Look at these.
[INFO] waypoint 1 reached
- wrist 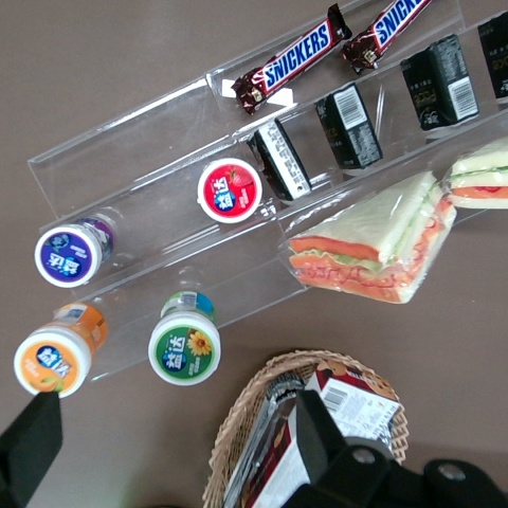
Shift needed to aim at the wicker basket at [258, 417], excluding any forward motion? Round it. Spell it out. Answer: right by three inches, down by seven inches
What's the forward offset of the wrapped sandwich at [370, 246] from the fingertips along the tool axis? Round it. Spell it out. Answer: five inches
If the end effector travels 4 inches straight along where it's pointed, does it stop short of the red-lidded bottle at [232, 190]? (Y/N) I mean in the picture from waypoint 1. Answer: Y
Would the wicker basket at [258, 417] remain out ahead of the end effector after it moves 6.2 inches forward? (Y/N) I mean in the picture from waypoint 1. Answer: Y
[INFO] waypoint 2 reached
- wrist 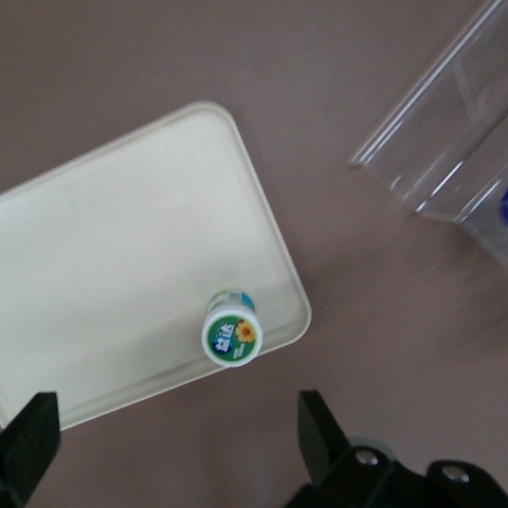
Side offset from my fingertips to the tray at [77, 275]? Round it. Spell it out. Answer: left by five inches
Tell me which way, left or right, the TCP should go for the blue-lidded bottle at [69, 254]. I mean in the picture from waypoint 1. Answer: left
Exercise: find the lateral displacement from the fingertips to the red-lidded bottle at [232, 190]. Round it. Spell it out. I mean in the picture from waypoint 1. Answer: right by one inch
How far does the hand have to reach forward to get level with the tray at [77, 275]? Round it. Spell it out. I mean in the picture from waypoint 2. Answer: twelve inches
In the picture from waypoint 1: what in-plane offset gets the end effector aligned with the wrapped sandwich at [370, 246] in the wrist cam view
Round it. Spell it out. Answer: right by five inches, up by two inches
